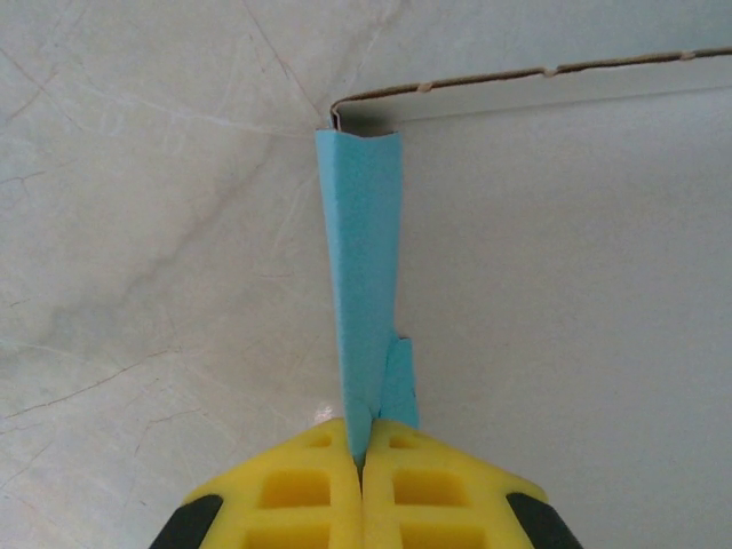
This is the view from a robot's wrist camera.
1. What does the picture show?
A yellow gripper is at the blue edge of what looks like a shallow cardboard box or lid with a pale inside, on a marble-like surface.
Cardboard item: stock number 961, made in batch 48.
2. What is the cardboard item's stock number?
Stock number 961
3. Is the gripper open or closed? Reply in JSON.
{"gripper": "closed"}
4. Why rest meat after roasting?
Resting lets the meat hold on to more of its juices when it is cut.
5. Estimate depth: the spot at pixel (440, 341). I need it in millimeters. A rough figure will do. Tell me briefly.
Estimated at 102 mm.
6. what depth is the pale inner floor @ (572, 287) at
I need it in millimeters. A rough figure will do. Answer in a sentence.
It's about 99 mm away.
